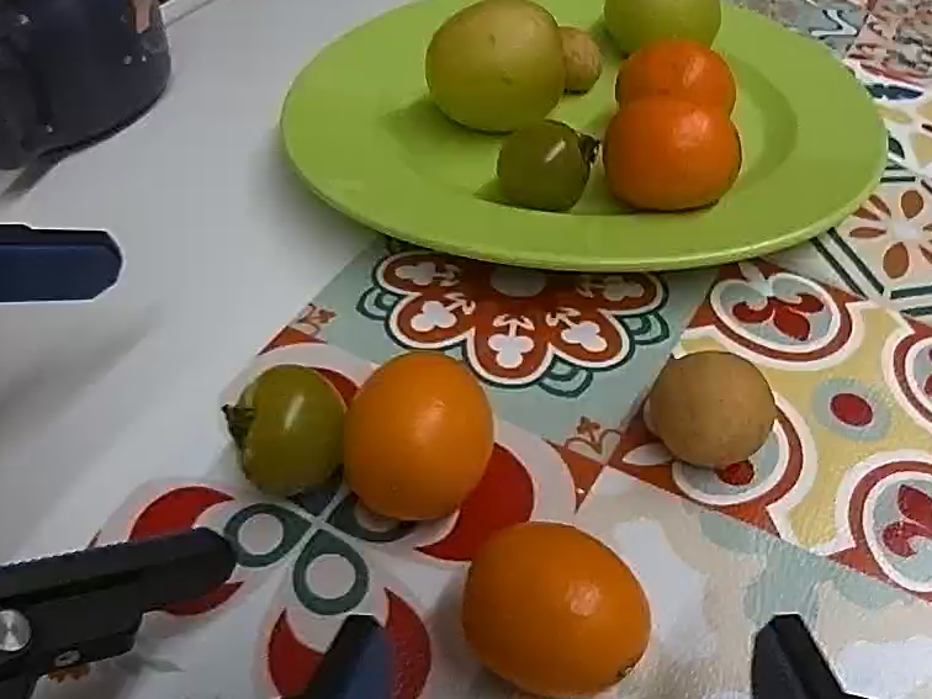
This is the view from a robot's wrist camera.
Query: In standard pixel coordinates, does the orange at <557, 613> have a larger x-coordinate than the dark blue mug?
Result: yes
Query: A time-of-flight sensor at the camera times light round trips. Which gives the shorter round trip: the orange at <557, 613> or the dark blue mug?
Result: the orange
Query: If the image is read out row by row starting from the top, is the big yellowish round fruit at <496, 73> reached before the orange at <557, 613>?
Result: yes
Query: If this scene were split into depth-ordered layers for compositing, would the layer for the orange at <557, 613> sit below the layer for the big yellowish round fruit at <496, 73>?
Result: no
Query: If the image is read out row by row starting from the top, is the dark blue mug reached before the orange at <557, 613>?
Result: yes
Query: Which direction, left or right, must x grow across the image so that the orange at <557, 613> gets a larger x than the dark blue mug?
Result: right
